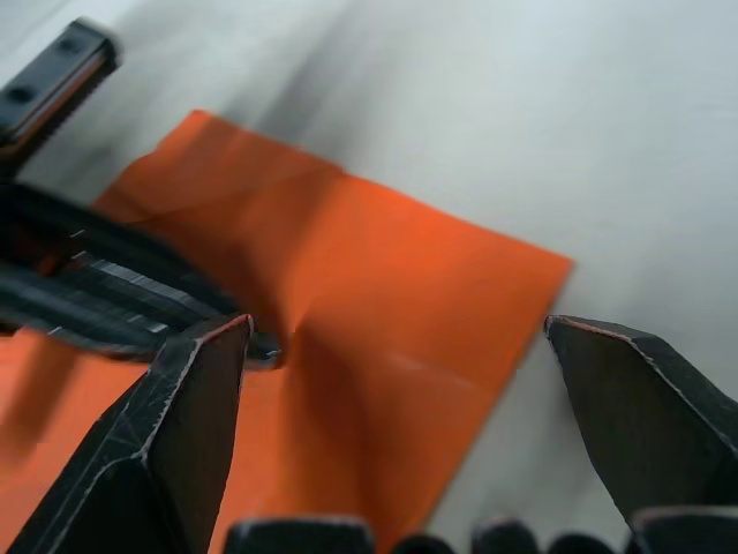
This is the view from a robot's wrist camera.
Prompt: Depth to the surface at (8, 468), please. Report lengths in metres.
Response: 0.128

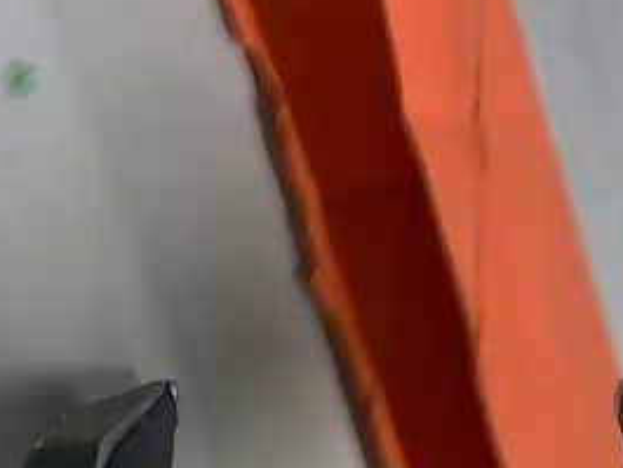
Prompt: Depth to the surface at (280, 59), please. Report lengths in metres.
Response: 0.133

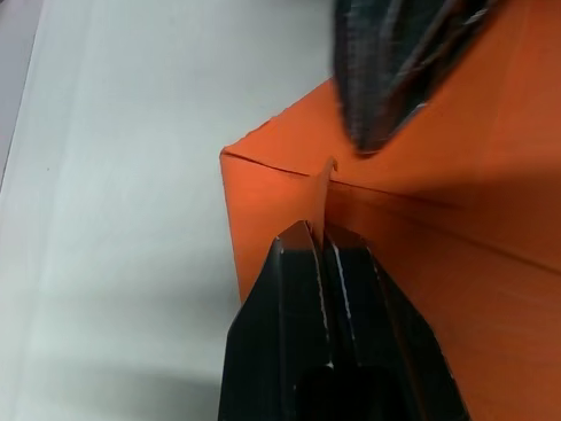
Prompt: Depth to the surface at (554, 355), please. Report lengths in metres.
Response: 0.085

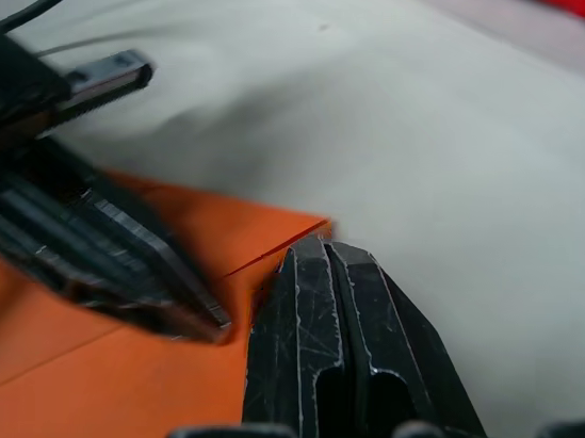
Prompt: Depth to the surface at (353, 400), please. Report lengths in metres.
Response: 0.061

